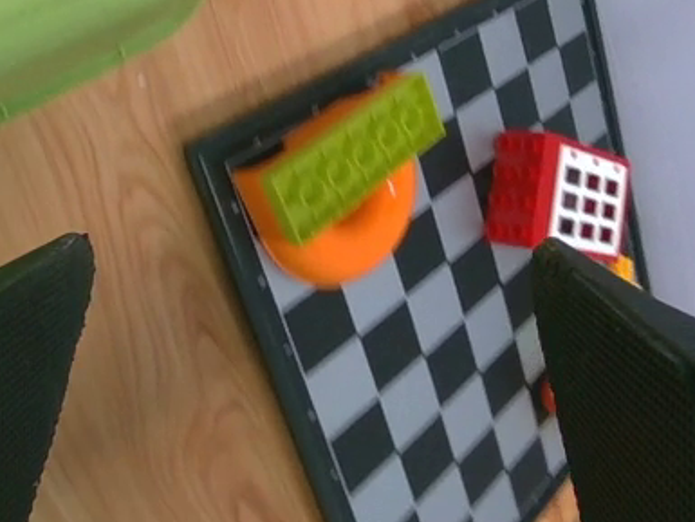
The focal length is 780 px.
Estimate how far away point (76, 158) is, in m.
0.300
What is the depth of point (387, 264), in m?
0.386
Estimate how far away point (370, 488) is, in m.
0.384
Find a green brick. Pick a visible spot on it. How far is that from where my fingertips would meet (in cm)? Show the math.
Where the fingertips would meet: pixel (308, 249), depth ≈ 14.9 cm
Green brick: pixel (322, 179), depth ≈ 31.8 cm
Ahead = object depth − fingertip depth = 31.8 − 14.9 = 16.9 cm
Right of the fingertips ≈ -0.1 cm
Down from the fingertips ≈ -0.6 cm
Straight-line distance = √(ahead² + right² + down²) = √(16.9² + (-0.1)² + (-0.6)²) = 16.9 cm
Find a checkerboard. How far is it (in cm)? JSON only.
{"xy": [401, 354], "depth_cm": 39.5}
